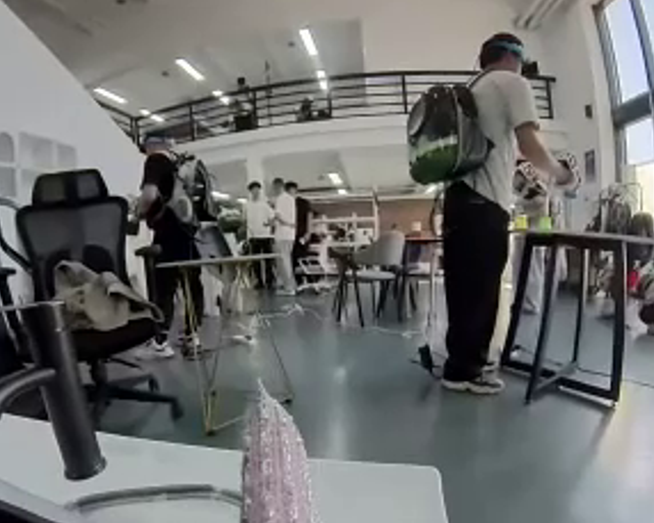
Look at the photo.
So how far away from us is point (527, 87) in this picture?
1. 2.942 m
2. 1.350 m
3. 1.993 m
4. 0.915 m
2.
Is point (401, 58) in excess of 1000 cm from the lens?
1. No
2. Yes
1.
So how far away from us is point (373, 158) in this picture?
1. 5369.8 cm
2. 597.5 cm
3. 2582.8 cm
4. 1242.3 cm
2.
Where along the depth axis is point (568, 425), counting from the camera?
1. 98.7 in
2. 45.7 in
2.
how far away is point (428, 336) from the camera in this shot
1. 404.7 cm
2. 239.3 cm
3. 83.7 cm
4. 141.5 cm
2.
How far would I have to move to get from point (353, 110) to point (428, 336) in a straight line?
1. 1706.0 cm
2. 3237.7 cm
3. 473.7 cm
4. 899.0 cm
3.
